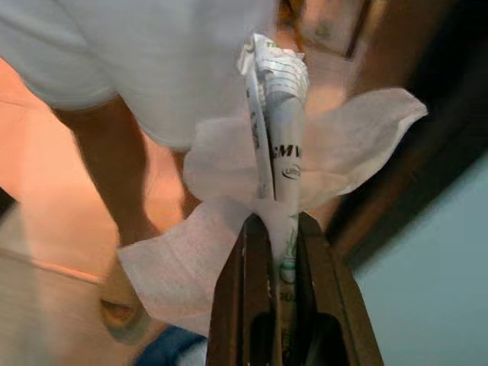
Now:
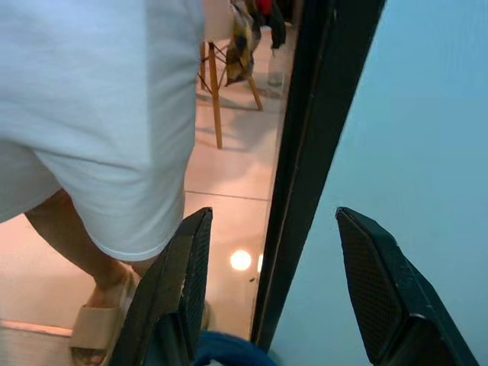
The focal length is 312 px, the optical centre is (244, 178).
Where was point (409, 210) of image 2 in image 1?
out of view
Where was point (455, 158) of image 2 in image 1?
out of view
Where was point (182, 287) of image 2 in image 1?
on the gripper
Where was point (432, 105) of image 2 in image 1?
out of view
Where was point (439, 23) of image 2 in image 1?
out of view
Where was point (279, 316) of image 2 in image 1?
hidden
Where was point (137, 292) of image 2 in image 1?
on the gripper
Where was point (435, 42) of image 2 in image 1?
out of view
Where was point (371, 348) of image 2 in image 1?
on the gripper
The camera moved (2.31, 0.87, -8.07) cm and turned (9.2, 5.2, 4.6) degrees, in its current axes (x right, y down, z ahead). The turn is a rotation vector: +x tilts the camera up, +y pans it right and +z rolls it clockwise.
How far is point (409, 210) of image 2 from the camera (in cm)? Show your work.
In image 1: out of view, so can't triangulate
Depth by eye ≈ 23.5 cm
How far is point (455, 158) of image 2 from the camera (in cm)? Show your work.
In image 1: out of view, so can't triangulate
Depth by eye ≈ 19.6 cm
